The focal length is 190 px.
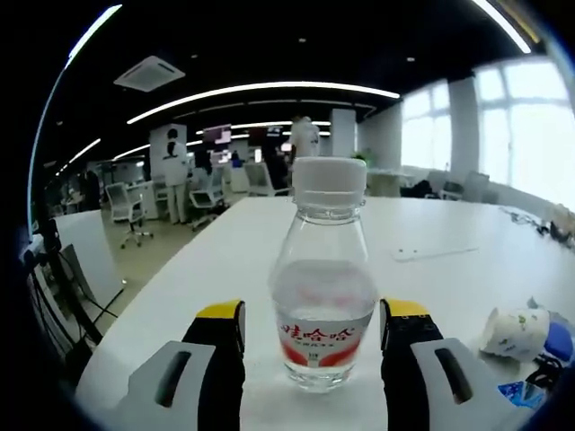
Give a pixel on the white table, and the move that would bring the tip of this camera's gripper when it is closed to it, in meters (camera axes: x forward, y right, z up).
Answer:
[216,269], offset (0.177, -0.157, -0.035)

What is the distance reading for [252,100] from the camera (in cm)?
422.9

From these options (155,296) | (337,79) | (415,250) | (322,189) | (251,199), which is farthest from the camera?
(337,79)

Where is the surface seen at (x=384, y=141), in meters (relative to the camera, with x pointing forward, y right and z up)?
(4.749, 2.209, 2.249)

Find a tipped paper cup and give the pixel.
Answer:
(515,332)

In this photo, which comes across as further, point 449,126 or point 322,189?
point 449,126

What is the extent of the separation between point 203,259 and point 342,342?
1.084ft

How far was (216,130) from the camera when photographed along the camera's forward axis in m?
2.722

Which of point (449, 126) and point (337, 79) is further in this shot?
point (337, 79)

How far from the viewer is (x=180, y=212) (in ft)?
8.624

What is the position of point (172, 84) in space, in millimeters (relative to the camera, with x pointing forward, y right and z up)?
(2452, -2836, 2865)

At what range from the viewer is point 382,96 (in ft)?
13.285

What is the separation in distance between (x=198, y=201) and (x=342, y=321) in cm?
285.5

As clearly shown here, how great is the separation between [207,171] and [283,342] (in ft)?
9.633

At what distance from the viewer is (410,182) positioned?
2.631 m

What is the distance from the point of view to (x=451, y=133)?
7.404 feet

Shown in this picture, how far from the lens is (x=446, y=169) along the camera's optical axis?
100.28 inches

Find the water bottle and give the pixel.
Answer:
(322,292)

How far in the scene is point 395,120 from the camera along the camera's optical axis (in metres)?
4.027

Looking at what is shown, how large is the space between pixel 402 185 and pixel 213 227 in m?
2.832
